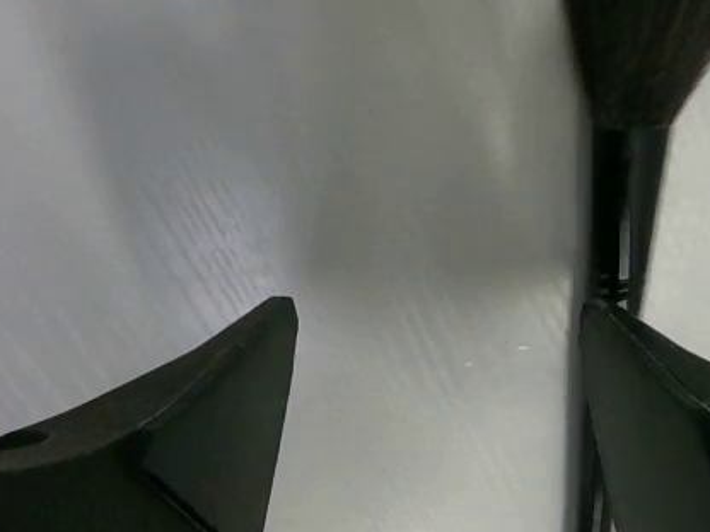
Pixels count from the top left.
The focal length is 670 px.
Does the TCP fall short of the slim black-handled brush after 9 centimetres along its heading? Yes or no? No
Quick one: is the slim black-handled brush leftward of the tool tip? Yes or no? No
